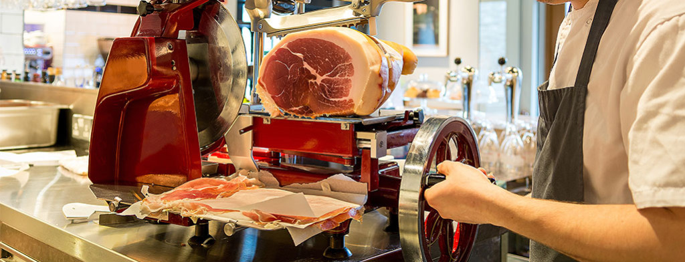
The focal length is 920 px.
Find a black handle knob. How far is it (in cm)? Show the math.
Location: (439, 179)
Opposite edges: (424, 180), (494, 179)
Span in pixels = sqrt((494 - 424)^2 + (180 - 179)^2) = 70 px
Real span ≈ 11.0 cm
Depth = focal length * real span / span in pixels = 920 * 11.0 / 70 = 144.6 cm
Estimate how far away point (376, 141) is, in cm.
160.4
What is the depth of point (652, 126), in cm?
118.8
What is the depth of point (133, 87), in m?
1.76
